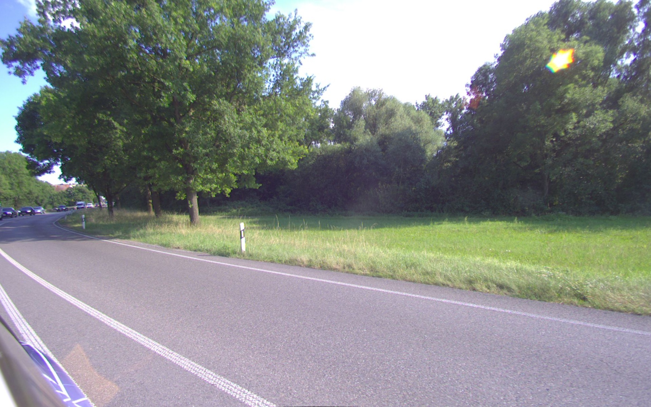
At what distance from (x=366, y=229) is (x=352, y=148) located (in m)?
12.9

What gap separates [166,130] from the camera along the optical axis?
18.0 metres

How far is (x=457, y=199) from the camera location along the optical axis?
1225 inches

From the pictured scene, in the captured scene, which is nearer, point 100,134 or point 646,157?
point 100,134

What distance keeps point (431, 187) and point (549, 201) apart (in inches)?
367

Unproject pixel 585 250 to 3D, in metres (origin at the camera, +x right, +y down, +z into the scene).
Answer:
(9.51, 1.66, 12.16)

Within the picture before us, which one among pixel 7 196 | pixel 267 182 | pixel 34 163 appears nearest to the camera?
pixel 34 163

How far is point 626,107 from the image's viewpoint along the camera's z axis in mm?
25767

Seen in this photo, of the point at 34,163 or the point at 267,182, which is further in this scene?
the point at 267,182

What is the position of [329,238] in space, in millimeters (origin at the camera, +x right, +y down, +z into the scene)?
(543, 2012, 19595)

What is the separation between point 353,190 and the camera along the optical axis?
1418 inches

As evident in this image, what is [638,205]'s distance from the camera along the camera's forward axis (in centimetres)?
2457

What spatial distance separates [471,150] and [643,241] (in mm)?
17283

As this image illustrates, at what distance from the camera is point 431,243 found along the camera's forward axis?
51.3ft

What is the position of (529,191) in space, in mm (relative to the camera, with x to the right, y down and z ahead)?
(19375, -958, 31318)

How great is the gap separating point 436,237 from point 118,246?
574 inches

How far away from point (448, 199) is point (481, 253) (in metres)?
19.3

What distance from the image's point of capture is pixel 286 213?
1591 inches

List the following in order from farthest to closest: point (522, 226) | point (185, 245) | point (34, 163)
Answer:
point (34, 163) > point (522, 226) > point (185, 245)

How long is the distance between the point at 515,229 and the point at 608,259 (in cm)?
1003

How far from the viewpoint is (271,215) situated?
3999 cm

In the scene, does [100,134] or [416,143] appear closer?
[100,134]

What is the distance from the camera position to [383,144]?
130ft
